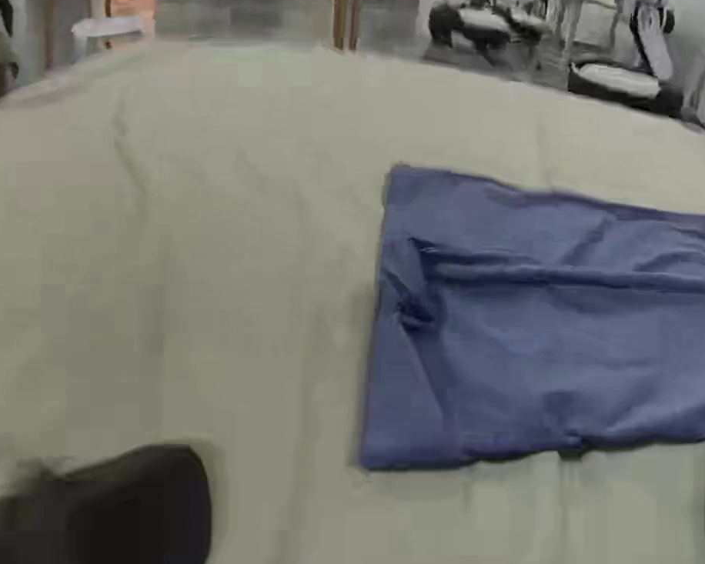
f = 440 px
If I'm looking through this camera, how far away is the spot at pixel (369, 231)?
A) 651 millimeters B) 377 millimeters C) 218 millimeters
B
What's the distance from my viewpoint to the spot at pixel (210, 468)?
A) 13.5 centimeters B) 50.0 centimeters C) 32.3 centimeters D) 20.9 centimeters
D
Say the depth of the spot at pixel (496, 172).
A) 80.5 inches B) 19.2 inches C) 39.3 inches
B
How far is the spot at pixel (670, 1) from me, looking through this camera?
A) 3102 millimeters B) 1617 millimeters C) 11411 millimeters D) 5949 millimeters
B
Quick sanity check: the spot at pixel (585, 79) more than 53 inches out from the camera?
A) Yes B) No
A
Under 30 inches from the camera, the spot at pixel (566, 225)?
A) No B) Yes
B
